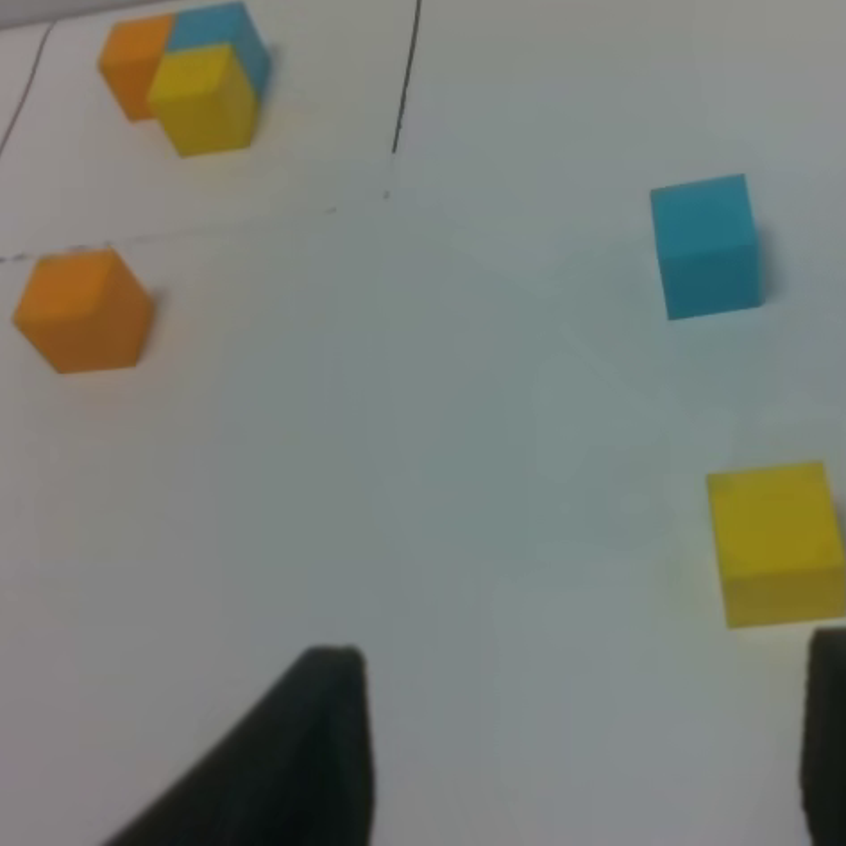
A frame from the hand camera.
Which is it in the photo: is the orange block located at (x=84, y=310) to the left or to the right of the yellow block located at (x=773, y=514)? Left
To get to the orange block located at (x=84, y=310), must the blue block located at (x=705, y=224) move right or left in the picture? Left
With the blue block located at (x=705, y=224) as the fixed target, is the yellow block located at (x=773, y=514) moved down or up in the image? Up
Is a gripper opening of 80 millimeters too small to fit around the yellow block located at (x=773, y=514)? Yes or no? No
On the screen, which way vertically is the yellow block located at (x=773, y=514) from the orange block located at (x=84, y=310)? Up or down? Down
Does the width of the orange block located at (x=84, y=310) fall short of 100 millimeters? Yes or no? Yes
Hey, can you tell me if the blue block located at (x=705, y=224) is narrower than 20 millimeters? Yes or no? No
